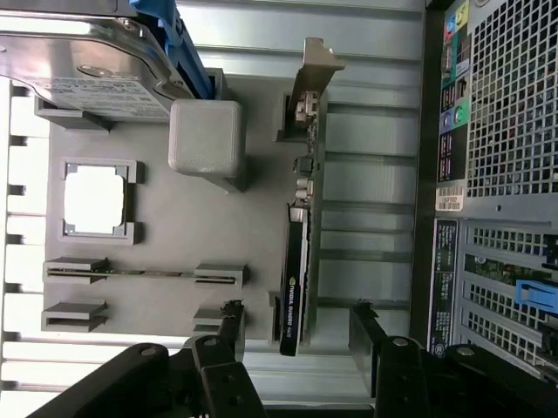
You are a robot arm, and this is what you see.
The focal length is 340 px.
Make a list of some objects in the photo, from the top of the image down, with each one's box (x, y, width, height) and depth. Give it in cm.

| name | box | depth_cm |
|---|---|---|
| silver hard drive | [0, 11, 194, 111] | 16.0 |
| gray plastic block | [206, 68, 29, 33] | 23.9 |
| gray plastic block | [273, 91, 34, 53] | 25.4 |
| gray plastic block | [35, 97, 79, 35] | 23.9 |
| gray plastic block | [168, 99, 78, 93] | 13.3 |
| gray plastic block | [59, 158, 84, 88] | 26.1 |
| gray plastic block | [194, 264, 54, 25] | 25.0 |
| gray plastic block | [267, 292, 14, 55] | 23.8 |
| gray plastic block | [42, 301, 65, 31] | 24.8 |

